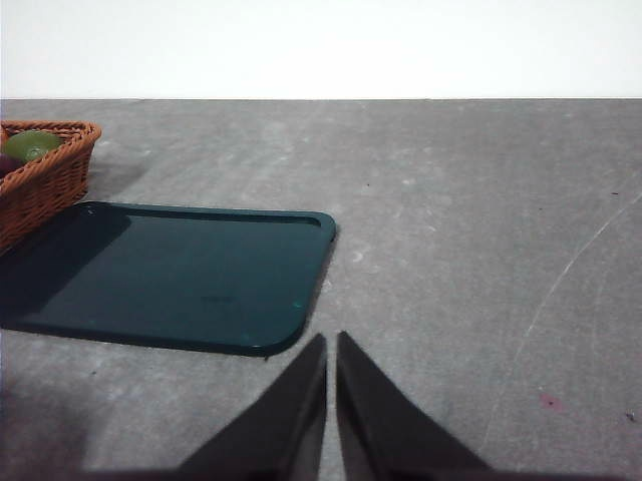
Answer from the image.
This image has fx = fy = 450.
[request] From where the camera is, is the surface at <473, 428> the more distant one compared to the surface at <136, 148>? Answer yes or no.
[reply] No
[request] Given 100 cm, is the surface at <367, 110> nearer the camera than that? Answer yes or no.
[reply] Yes
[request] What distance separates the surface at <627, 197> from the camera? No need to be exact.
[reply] 41 cm
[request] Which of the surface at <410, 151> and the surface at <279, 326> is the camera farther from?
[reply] The surface at <410, 151>
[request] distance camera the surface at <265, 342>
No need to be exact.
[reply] 28 cm
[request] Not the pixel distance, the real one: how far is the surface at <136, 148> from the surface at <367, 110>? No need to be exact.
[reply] 32 cm
